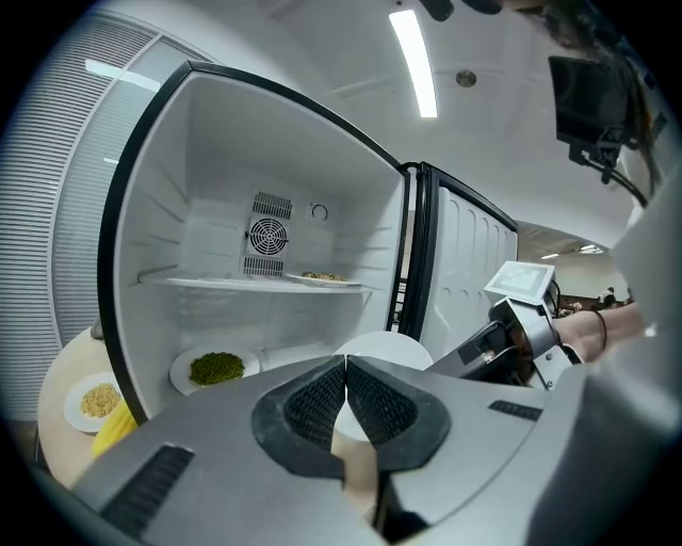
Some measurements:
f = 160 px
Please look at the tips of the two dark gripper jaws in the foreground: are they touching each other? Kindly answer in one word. Yes
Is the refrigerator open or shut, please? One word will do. Open
Which one's further back, pixel (399, 391) or pixel (445, 328)? pixel (445, 328)
Which is at a greater distance from the camera, the plate near (380, 343) or pixel (265, 328)? pixel (265, 328)
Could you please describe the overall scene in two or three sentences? A gripper with dark, textured jaws is in front of a small white refrigerator with black edges, which has plates of food on its shelf and at the bottom. To the left, another plate of food and something yellow rest on a light-coloured round table. On the right, a person's arm is next to a device with a small screen, and a lit strip light hangs on the ceiling.
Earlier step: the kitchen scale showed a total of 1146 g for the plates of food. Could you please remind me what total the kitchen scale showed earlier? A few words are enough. 1146 g
How far away from the viewer does pixel (244, 195) sit (cm)? Digits only. 29.7
